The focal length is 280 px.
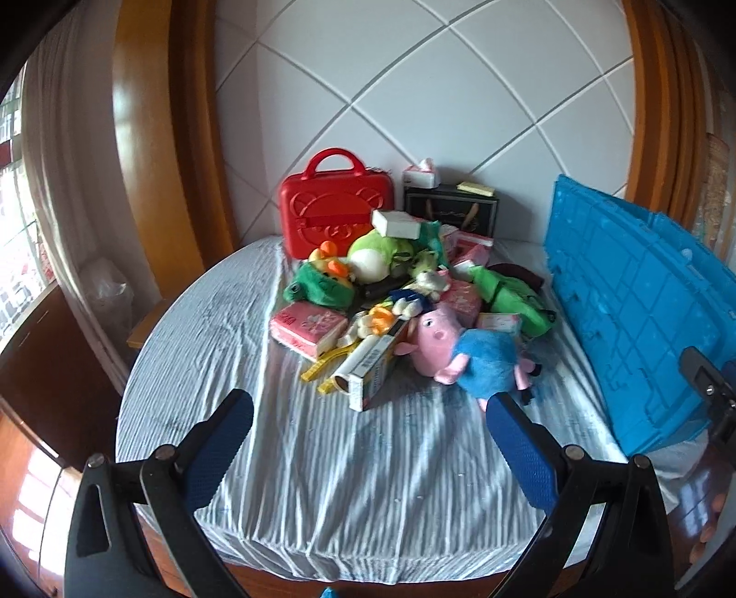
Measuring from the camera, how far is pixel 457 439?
34.7cm

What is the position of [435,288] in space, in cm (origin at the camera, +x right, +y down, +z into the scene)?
(10.7, -3.3, 43.1)

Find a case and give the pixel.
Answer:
(336, 207)

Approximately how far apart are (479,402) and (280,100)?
797 millimetres

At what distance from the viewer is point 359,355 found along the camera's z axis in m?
0.383

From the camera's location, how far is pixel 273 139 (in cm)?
61.9

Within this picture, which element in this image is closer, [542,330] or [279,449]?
[279,449]

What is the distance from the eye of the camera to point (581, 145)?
54.3 cm

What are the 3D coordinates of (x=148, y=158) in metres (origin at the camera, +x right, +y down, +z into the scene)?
(-0.614, -0.427, 0.527)

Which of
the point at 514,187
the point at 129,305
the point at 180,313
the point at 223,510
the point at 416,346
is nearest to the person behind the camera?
the point at 223,510

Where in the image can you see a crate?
(634, 313)

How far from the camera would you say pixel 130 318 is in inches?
34.05

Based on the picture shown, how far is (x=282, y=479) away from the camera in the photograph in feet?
0.984

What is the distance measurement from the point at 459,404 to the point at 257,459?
0.983ft

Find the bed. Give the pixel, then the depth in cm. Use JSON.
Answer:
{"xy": [322, 460], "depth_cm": 32.6}

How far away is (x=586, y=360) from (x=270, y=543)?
58.7cm

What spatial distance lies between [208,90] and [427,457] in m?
0.918

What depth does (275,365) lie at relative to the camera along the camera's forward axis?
17.82 inches

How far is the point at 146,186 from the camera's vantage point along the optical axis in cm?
58.0
